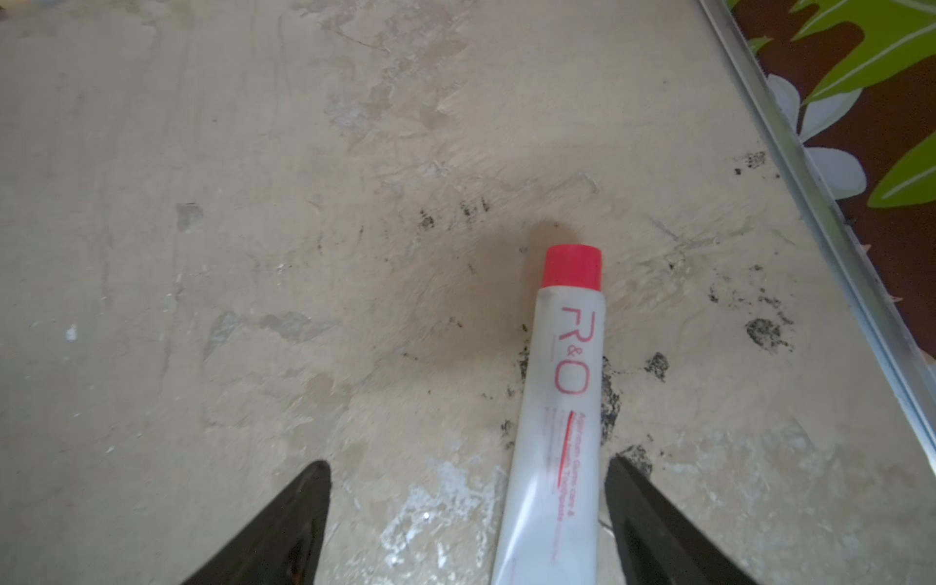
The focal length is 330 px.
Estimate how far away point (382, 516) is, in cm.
16.0
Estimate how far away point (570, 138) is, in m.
0.198
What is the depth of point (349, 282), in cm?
18.4
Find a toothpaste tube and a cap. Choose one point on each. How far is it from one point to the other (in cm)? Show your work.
Toothpaste tube: pixel (547, 543), depth: about 14.4 cm
Cap: pixel (573, 261), depth: about 15.3 cm
Gap across the image: about 11.7 cm
Depth gap = 15.3 - 14.4 = 0.9 cm
Distance = sqrt(gap across the image^2 + depth gap^2) = sqrt(11.7^2 + 0.9^2) = 11.7 cm
